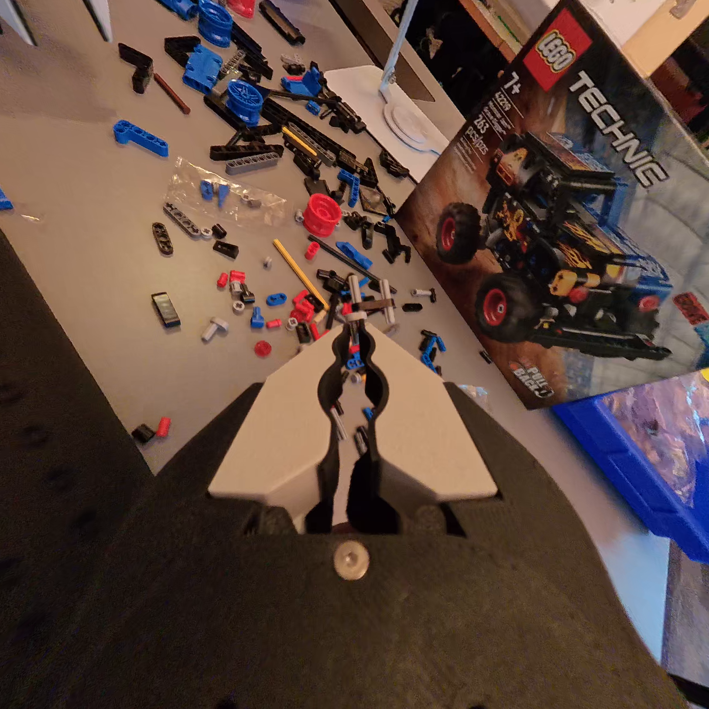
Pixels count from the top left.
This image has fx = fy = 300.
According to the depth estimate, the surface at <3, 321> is 13.4 centimeters from the camera.
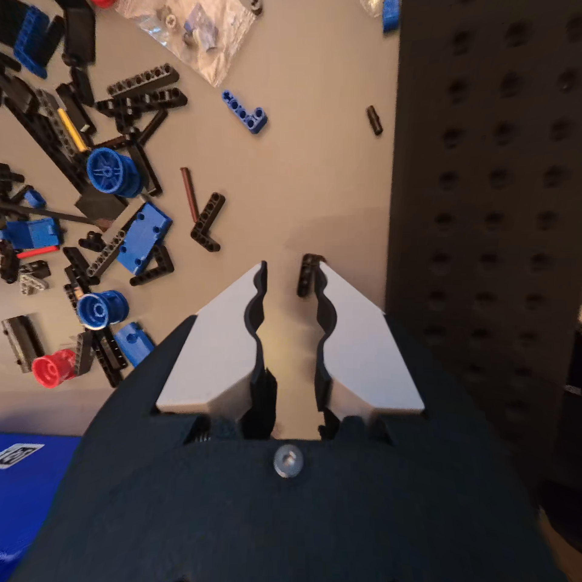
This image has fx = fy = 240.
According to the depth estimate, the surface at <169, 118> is 17.9 centimeters from the camera.
